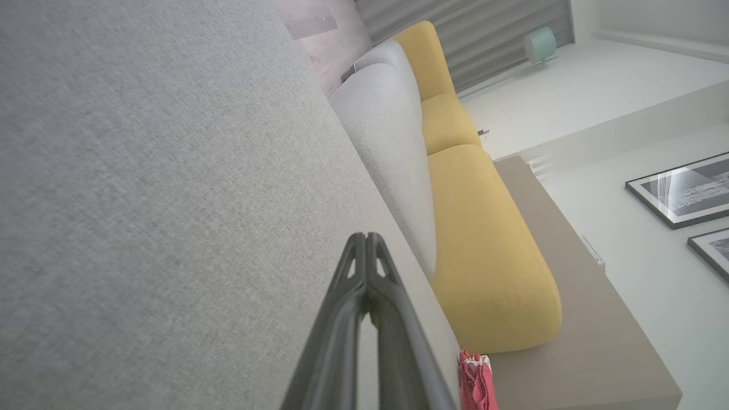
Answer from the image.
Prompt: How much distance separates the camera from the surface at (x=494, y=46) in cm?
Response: about 323.7 cm

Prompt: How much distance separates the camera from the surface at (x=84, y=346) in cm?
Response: about 10.1 cm

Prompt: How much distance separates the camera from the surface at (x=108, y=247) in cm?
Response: about 11.5 cm

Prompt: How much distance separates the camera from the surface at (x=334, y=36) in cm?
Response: about 190.5 cm

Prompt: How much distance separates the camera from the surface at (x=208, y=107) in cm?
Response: about 18.1 cm

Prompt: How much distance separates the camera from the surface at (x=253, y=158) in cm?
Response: about 20.3 cm

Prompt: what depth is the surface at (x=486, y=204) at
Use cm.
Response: about 115.3 cm

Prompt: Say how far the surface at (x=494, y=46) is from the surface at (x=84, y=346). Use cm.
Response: about 411.7 cm

